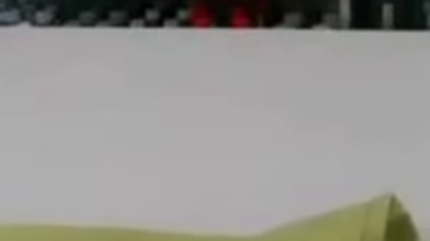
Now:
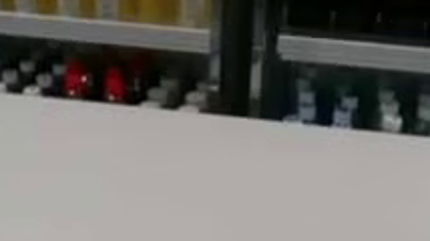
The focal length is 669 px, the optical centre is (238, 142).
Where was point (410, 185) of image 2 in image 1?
out of view
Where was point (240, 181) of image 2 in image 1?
[406, 91]
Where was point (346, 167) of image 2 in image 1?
out of view
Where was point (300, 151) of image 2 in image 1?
out of view
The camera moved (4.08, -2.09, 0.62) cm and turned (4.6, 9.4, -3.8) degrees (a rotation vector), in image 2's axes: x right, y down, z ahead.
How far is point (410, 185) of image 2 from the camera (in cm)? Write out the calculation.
Match in image 1: out of view, so can't triangulate
Estimated depth ≈ 49.3 cm
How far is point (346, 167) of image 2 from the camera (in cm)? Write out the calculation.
Match in image 1: out of view, so can't triangulate
Estimated depth ≈ 51.4 cm
